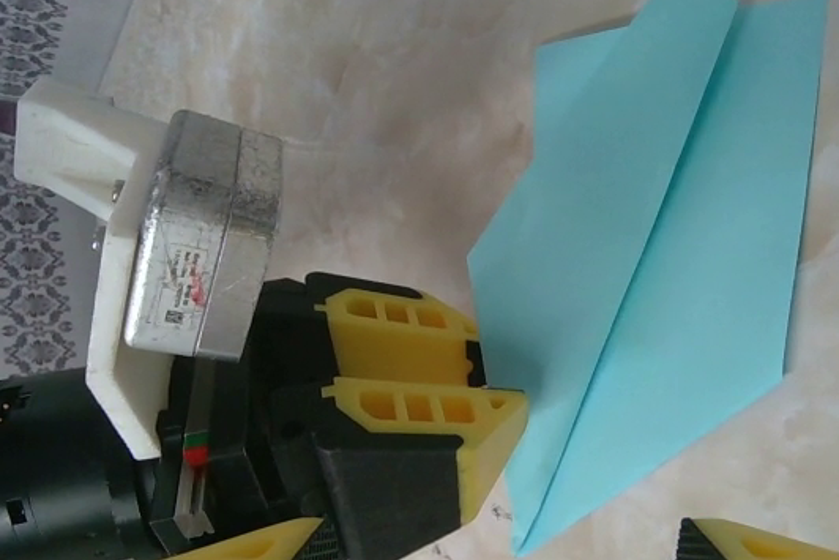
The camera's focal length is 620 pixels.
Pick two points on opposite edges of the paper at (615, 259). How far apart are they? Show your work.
True span ≈ 9.0 cm
Endpoints: (480, 241), (793, 283)
Apparent span = √((793 − 480)² + (283 − 241)²) = 316 px
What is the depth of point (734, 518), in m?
0.187
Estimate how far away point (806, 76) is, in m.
0.162
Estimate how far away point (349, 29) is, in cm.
32.1
